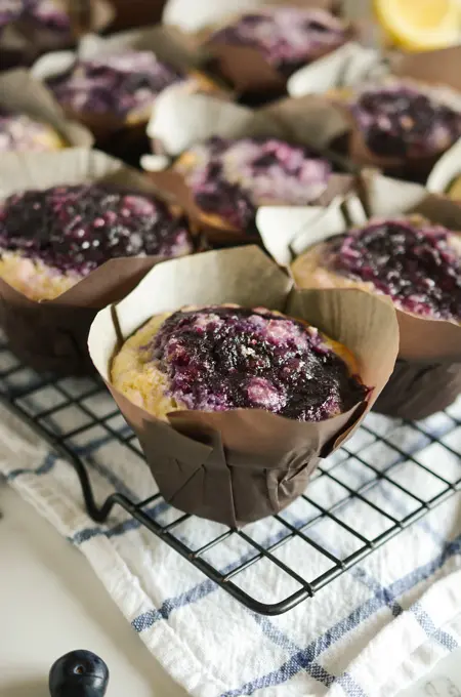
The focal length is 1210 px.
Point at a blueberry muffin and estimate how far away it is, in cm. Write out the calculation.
Pixel: (237, 364)
Endpoints: (116, 356), (360, 378)
Size in the image = √((360 − 116)² + (378 − 356)²) = 245 px
Real size ≈ 7.4 cm
Depth = focal length × real size ÷ size in the image = 1210 × 7.4 ÷ 245 = 36.5 cm
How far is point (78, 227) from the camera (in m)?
0.425
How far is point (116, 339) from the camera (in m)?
0.385
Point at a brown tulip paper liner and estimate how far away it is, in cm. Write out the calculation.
Pixel: (242, 438)
Endpoints: (199, 515), (282, 272)
Size in the image = √((282 − 199)² + (515 − 272)²) = 257 px
Real size ≈ 7.7 cm
Depth = focal length × real size ÷ size in the image = 1210 × 7.7 ÷ 257 = 36.3 cm
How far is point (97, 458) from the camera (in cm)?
41.0
